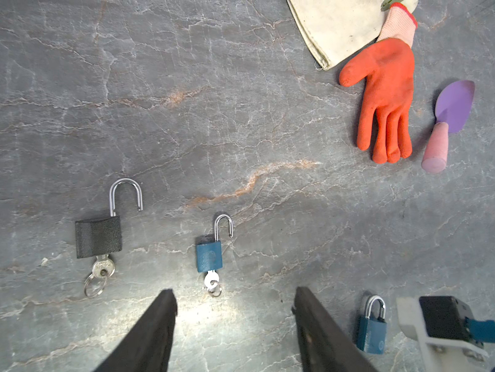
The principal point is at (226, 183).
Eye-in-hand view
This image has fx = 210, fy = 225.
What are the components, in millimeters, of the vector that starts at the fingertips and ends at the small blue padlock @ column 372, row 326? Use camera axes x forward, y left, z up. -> (163, -176, -114)
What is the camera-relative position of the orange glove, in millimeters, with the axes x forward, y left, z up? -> (288, -213, 156)
